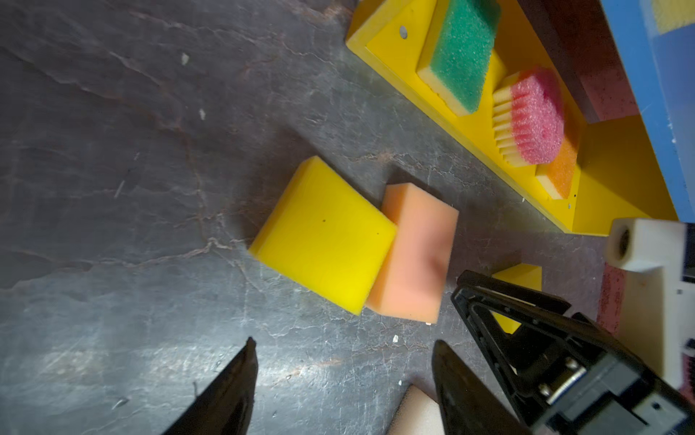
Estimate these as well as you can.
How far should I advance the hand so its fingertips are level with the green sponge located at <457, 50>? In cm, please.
about 19.7 centimetres
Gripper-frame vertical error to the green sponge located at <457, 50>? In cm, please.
11.4 centimetres up
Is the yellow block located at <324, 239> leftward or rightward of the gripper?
left
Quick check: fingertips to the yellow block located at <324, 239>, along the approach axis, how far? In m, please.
about 0.075 metres
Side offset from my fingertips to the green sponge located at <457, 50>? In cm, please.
10.5 centimetres right
